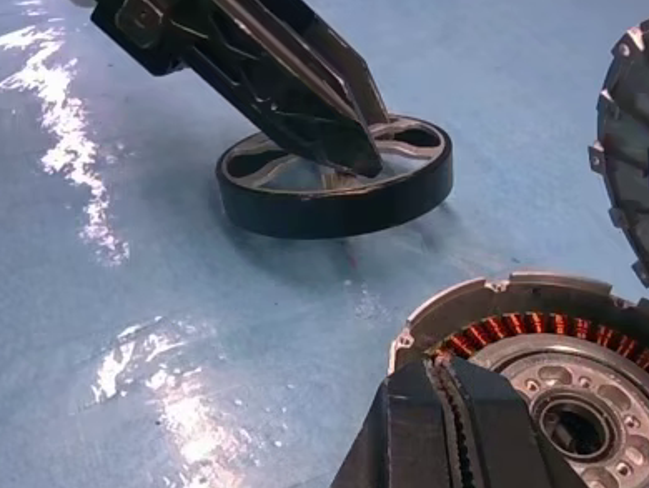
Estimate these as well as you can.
How far does the camera sit from the surface at (177,164)?
a. 28.0 cm
b. 19.7 cm
-> a. 28.0 cm
In this picture, how far from the camera is the surface at (483,182)?
a. 62.8 cm
b. 28.6 cm
c. 138.2 cm
-> b. 28.6 cm
Estimate how far from the lens the surface at (603,422) is.
a. 10.6 cm
b. 15.5 cm
-> b. 15.5 cm
Camera distance of the surface at (180,487)?
a. 5.3 cm
b. 17.1 cm
c. 9.5 cm
-> b. 17.1 cm
For this image, determine the depth of the surface at (571,397).
a. 55.9 cm
b. 30.0 cm
c. 104.5 cm
d. 16.0 cm
-> d. 16.0 cm
How far back from the lens is the surface at (22,230)?
a. 46.8 cm
b. 24.6 cm
c. 89.0 cm
-> b. 24.6 cm
Estimate how far from the lens the surface at (59,172) is.
a. 27.3 cm
b. 42.0 cm
-> a. 27.3 cm
